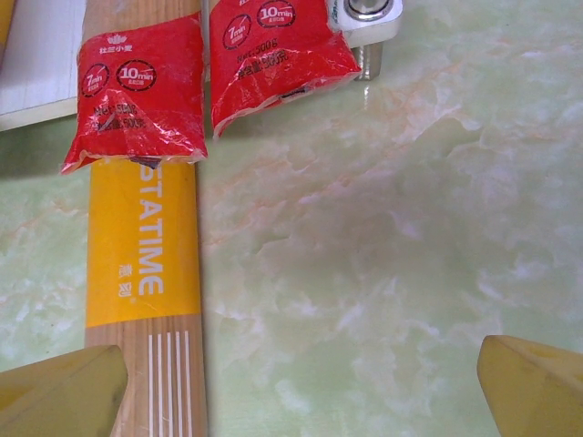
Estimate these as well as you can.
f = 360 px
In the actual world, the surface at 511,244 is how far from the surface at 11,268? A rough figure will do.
38 centimetres

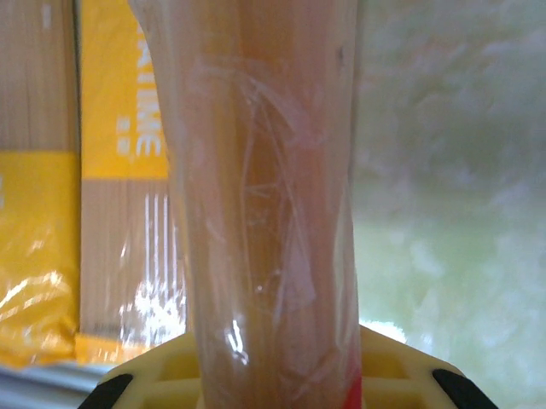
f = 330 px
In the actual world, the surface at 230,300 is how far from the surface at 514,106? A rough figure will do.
22 centimetres

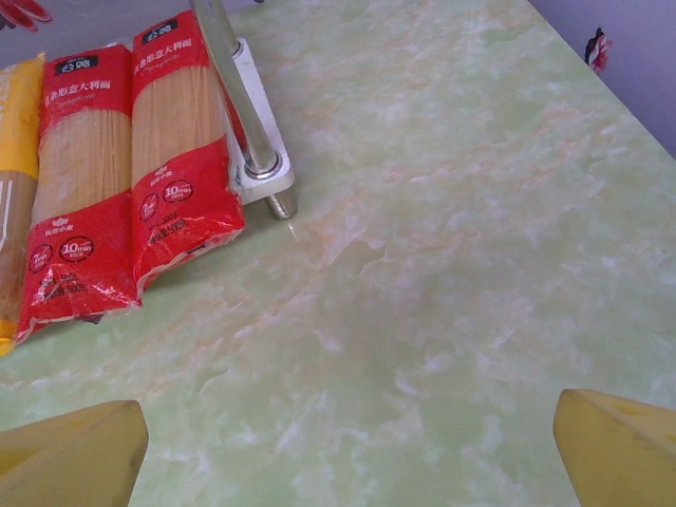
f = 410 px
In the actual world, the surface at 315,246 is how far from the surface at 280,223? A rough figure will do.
4 centimetres

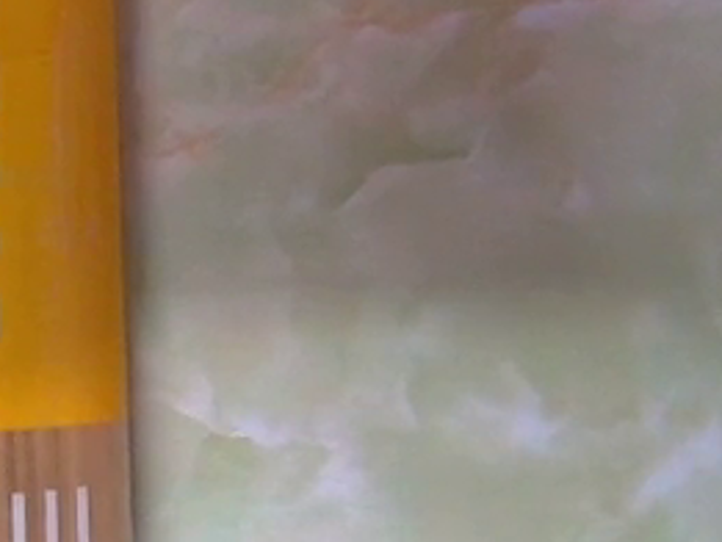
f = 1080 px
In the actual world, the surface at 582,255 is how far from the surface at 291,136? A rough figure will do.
6 centimetres

